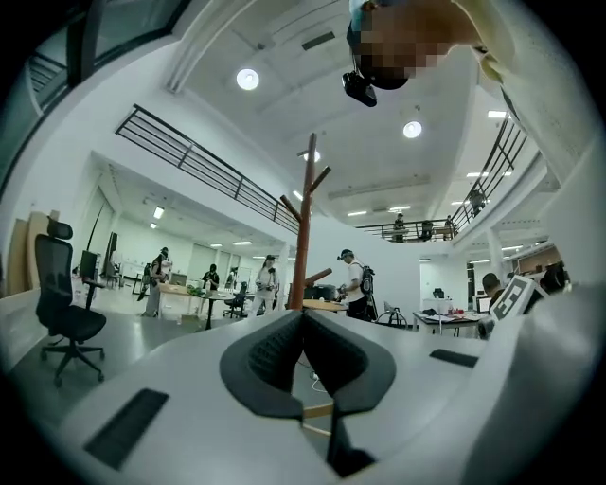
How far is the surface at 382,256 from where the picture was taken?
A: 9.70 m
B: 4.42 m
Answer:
B
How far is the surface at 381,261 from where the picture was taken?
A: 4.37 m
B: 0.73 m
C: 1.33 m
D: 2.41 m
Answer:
A
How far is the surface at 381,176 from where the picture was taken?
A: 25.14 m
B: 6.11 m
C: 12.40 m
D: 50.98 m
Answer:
B
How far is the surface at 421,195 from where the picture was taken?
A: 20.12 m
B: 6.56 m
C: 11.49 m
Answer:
B
